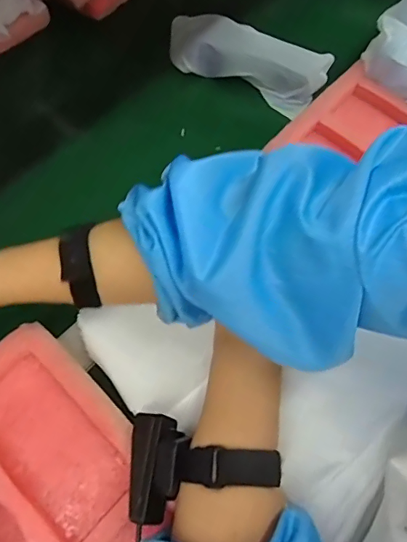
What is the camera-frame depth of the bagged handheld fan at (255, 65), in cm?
58.1
